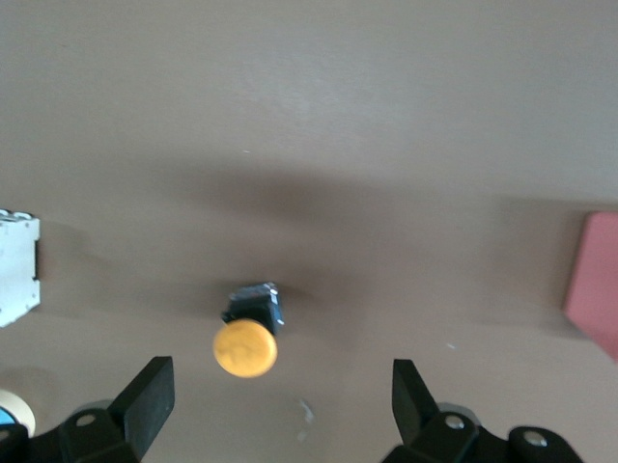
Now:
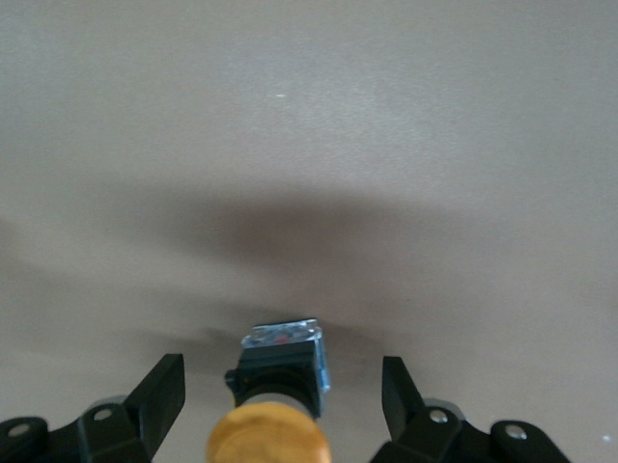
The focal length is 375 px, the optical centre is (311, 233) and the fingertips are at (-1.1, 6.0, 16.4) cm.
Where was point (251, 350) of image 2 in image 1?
[235, 301]
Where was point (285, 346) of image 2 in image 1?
[255, 298]
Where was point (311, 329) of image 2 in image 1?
[271, 289]
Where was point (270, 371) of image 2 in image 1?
[246, 311]
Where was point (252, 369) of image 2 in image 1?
[236, 311]
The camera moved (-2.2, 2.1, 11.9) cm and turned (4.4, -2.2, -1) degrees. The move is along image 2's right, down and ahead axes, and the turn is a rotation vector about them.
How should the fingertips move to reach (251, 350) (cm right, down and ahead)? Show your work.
Same point in image 1: (235, 301)
Lens distortion: small
Corrected for the turn = (235, 301) rotated by (-4.4, 2.2, 1) degrees = (247, 329)
Disparity in y = 329 - 350 = -21 px
Pixels from centre = 329 - 233 = 96 px
Depth = (focal length * move down - pixels from centre * move ahead) / disparity = (375 * 2.1 - 96 * 11.9) / (-21) = (787.5 - 1142.4) / (-21) = -354.9 / (-21) = 16.9 cm
Right of the camera = (x - centre x) * depth / focal length = (251 - 311) * 16.9 / 375 = -2.7 cm
Down from the camera = (y - centre y) * depth / focal length = (350 - 233) * 16.9 / 375 = 5.3 cm
From the fingertips = (right, down, depth) - fingertips = (-2.7, 5.3, 16.9) - (-1.1, 6.0, 16.4) = (-1.6, -0.7, 0.5) cm
Between the fingers? maybe
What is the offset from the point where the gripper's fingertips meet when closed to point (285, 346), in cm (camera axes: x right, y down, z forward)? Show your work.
Same point in image 1: (255, 298)
Lens distortion: small, but the point shifts too little to triangulate reliably
Depth by eye ~ 16.0 cm
Right of the camera = (x - centre x) * depth / focal length = (285 - 311) * 16.0 / 375 = -1.1 cm
Down from the camera = (y - centre y) * depth / focal length = (346 - 233) * 16.0 / 375 = 4.8 cm
From the fingertips = (right, down, depth) - fingertips = (-1.1, 4.8, 16.0) - (-1.1, 6.0, 16.4) = (0.0, -1.2, -0.4) cm
Between the fingers? maybe
